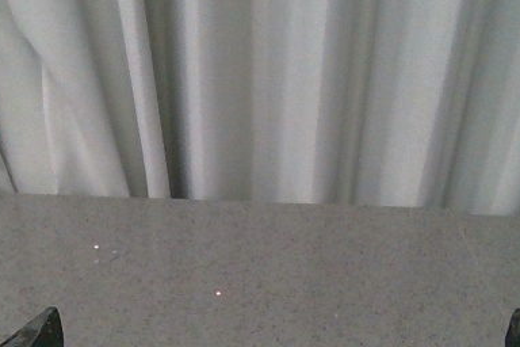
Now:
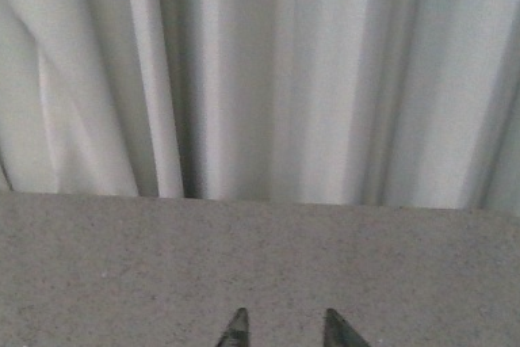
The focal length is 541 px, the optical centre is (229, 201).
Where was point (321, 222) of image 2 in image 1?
[293, 218]
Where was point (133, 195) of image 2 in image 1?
[125, 196]
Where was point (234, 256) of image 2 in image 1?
[213, 246]
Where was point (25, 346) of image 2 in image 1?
[25, 319]
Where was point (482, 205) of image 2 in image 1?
[442, 204]
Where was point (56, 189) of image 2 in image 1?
[56, 190]
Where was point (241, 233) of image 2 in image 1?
[220, 227]
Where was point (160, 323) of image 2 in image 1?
[144, 300]
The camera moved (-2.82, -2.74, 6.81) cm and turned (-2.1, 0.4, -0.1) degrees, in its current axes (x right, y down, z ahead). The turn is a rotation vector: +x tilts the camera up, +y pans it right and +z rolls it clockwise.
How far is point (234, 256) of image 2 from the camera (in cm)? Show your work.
Match in image 1: (213, 246)
Lens distortion: small
Corrected for the turn = (213, 246) rotated by (2.1, -0.4, 0.1) degrees = (209, 226)
Shift in y = 226 - 256 = -30 px
Pixels from centre = 226 - 201 = 25 px
Depth = (focal length · move down - pixels from centre · move ahead) / shift = (541 · (-2.74) - 25 · 6.81) / (-30) = (-1482.34 - 170.25) / (-30) = -1652.59 / (-30) = 55.1 cm
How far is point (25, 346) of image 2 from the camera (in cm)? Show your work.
Match in image 1: (25, 319)
Lens distortion: small
Corrected for the turn = (25, 319) rotated by (2.1, -0.4, 0.1) degrees = (22, 298)
Shift in y = 298 - 346 = -48 px
Pixels from centre = 298 - 201 = 97 px
Depth = (focal length · move down - pixels from centre · move ahead) / shift = (541 · (-2.74) - 97 · 6.81) / (-48) = (-1482.34 - 660.57) / (-48) = -2142.91 / (-48) = 44.6 cm
